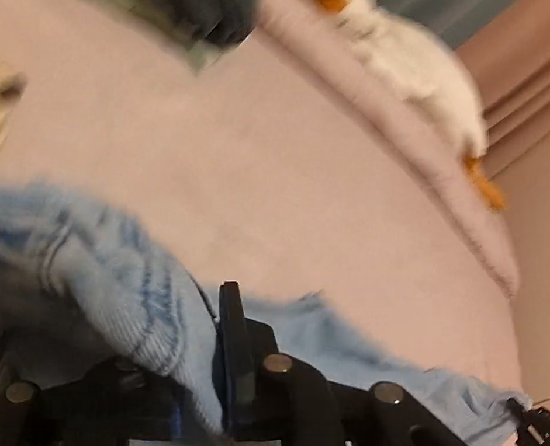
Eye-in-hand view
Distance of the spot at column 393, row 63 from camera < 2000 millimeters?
Yes.
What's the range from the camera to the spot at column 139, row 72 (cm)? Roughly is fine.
31 centimeters, roughly.
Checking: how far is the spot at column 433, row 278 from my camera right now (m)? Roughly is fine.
Depth: 0.59 meters.
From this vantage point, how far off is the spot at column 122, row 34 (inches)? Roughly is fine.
About 12 inches from the camera.
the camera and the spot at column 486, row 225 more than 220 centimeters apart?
No.
